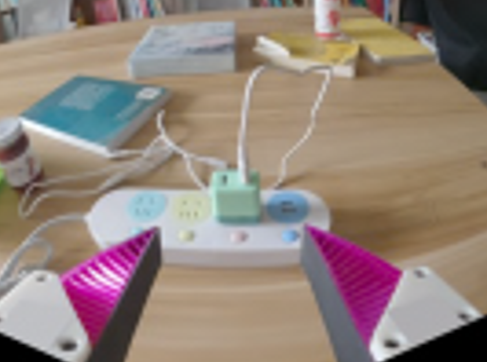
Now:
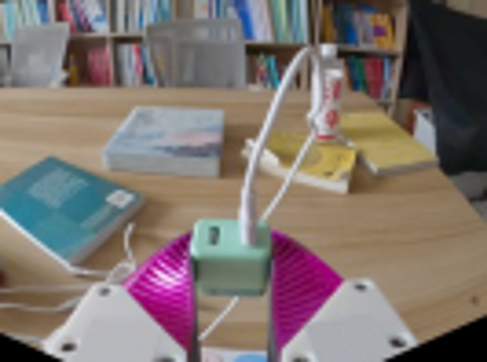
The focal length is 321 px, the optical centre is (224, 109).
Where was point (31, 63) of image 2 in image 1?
[37, 22]
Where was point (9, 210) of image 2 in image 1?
[43, 121]
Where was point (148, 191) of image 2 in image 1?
[172, 88]
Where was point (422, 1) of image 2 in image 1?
out of view
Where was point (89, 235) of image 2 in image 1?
[124, 123]
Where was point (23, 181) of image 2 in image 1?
[54, 98]
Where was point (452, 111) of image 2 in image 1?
[452, 32]
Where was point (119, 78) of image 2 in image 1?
[125, 23]
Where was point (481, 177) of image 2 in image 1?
[486, 98]
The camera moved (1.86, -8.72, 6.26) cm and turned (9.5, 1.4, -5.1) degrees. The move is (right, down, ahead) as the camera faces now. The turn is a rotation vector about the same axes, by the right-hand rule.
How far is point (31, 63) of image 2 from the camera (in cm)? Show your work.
In image 1: (37, 22)
Lens distortion: too large to triangulate
Estimated depth: about 175.1 cm
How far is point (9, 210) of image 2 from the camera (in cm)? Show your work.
In image 1: (43, 121)
Lens distortion: too large to triangulate
Estimated depth: about 39.4 cm
